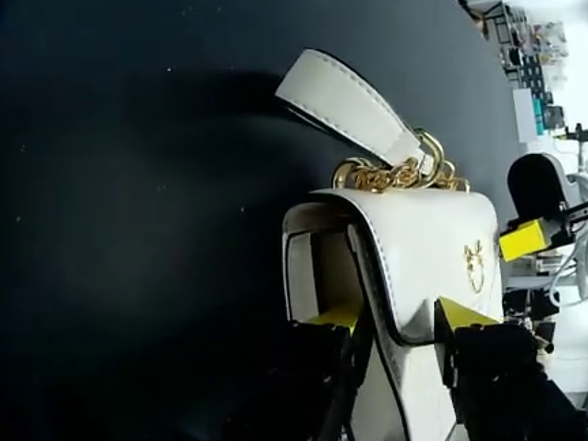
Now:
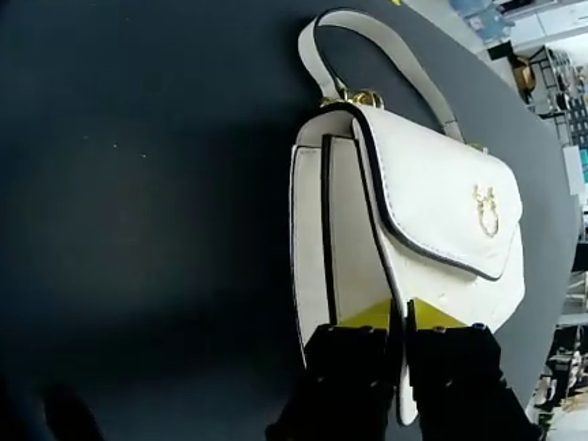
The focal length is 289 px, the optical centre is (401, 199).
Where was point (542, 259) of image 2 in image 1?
hidden
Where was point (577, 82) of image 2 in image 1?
[533, 40]
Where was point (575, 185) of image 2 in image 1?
[524, 133]
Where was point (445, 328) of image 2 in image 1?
on the gripper
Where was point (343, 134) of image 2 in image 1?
moved
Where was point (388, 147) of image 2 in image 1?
moved
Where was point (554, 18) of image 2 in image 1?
out of view
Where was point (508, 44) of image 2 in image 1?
out of view
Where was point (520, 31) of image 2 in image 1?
out of view
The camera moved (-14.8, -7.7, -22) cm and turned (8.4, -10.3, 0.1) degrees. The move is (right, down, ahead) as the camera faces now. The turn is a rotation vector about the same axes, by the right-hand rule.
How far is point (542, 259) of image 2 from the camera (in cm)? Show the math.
In image 1: hidden, so can't triangulate
Estimated depth ≈ 59.7 cm
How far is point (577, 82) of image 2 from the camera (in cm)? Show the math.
In image 1: (533, 40)
Lens distortion: too large to triangulate
Estimated depth ≈ 457.2 cm
